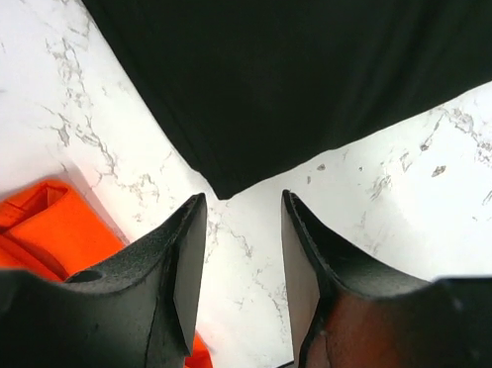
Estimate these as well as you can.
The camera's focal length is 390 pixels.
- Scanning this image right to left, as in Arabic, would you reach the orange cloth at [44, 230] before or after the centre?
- After.
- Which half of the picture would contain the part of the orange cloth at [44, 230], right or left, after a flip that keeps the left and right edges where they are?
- Left.
